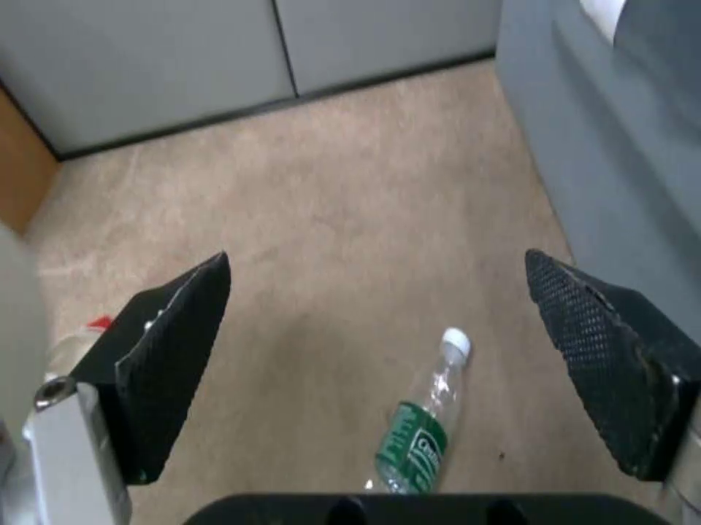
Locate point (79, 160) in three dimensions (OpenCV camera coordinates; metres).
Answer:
(-0.597, -0.165, 0.768)

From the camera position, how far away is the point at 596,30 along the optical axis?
1.049ft

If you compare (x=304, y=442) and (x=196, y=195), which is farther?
(x=196, y=195)

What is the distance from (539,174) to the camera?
53.3 cm

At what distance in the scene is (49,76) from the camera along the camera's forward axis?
0.665 metres

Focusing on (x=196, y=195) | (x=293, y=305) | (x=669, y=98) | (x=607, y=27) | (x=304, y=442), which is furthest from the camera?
(x=196, y=195)

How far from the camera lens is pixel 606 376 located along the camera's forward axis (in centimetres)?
8.6

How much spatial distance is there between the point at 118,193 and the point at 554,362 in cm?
76.9

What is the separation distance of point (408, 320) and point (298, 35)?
44.6cm

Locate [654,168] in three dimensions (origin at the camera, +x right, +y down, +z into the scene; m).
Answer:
(0.240, -0.055, 0.279)

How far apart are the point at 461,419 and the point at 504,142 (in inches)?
14.31

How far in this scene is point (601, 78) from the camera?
325mm

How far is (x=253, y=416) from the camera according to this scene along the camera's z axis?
0.436 metres

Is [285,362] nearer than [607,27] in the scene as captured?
No

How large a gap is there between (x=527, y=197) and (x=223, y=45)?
1.845 feet

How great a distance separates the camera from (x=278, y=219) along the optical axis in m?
0.585

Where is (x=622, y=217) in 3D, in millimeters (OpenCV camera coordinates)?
(264, -32, 344)

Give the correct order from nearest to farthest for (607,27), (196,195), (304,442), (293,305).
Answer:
(607,27), (304,442), (293,305), (196,195)

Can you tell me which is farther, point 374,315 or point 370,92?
point 370,92

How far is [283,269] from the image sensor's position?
536 mm

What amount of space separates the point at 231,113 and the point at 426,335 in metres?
0.539

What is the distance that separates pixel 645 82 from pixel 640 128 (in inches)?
1.13

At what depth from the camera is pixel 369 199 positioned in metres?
0.574
